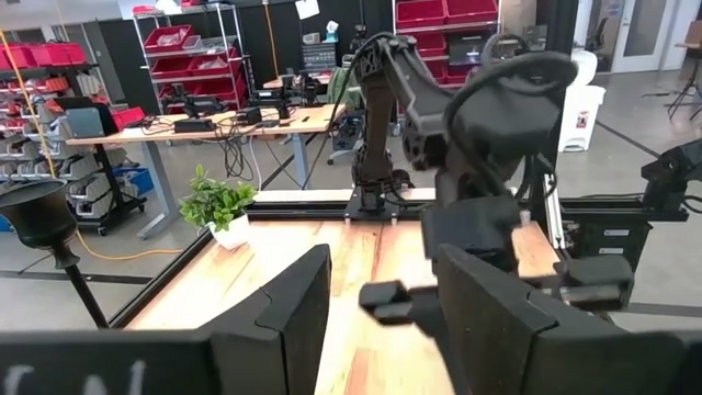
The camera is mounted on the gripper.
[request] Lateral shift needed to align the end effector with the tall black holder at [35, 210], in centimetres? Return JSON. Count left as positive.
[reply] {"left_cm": 16.9}
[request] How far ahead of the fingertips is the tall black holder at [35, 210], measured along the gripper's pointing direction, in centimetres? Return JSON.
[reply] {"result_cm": 6.6}
